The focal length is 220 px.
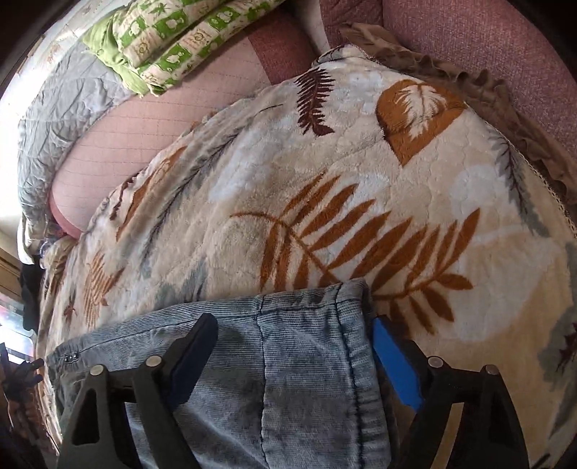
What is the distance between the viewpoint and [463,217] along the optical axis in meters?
0.119

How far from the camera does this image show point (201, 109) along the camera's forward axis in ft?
1.021

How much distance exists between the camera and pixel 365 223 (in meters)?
0.144

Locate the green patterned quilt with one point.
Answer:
(169,39)

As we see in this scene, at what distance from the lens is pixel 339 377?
0.105 meters

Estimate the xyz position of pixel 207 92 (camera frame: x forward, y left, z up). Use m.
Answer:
(0.289, 0.148, 0.284)

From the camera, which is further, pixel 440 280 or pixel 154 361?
pixel 440 280

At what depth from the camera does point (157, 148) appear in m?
0.339

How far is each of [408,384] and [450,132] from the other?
20.6cm

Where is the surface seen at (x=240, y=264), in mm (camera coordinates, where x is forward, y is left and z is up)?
(159, 38, -7)

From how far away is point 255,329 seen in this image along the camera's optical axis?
133mm

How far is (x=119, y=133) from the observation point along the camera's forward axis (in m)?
0.288

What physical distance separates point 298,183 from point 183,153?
0.219 metres

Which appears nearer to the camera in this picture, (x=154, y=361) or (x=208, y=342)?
(x=154, y=361)

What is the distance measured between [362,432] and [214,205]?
20.7 centimetres

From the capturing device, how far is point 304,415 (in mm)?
97

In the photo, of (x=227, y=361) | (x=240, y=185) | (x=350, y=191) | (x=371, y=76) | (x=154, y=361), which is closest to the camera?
(x=154, y=361)

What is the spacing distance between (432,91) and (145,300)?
1.282 feet
